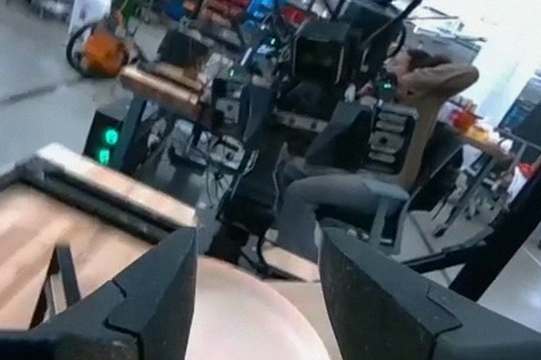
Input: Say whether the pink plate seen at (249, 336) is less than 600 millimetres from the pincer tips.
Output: yes
